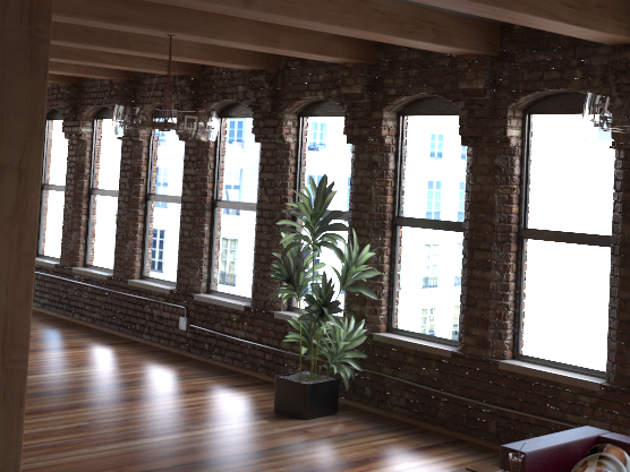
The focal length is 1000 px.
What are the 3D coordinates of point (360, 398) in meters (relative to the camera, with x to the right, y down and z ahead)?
(0.42, 1.47, 9.32)

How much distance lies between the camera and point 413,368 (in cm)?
878

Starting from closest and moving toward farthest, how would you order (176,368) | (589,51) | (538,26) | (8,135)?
1. (8,135)
2. (538,26)
3. (589,51)
4. (176,368)

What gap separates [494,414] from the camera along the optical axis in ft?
26.5

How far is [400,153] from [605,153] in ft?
7.26

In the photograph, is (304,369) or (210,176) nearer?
(304,369)

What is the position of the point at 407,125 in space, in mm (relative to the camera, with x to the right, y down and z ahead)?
(843, -1011, 9100)

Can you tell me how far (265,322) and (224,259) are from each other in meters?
1.17

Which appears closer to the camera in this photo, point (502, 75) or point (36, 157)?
point (36, 157)

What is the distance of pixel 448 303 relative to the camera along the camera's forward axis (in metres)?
8.69

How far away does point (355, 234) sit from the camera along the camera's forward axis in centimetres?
880

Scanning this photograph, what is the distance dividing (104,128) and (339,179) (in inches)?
190

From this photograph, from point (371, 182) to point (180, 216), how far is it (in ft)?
10.6

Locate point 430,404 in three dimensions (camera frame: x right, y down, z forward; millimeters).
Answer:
(977, 1415, 8635)

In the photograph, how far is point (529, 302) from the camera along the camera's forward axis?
8.01 m

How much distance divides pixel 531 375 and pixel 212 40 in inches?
143

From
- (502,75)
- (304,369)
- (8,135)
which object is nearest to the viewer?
(8,135)

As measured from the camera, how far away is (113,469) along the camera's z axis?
7.25 metres

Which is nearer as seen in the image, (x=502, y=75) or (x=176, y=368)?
(x=502, y=75)

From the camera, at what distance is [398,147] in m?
9.14

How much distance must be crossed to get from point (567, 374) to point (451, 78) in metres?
2.59

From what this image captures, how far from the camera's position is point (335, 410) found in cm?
902

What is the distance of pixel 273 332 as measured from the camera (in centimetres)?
1031
